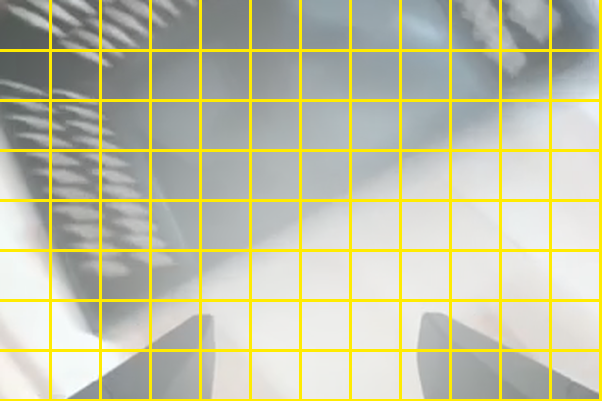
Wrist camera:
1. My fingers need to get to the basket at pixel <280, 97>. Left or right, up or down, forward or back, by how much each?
Left by 0.9 centimetres; up by 3.7 centimetres; forward by 10.9 centimetres.
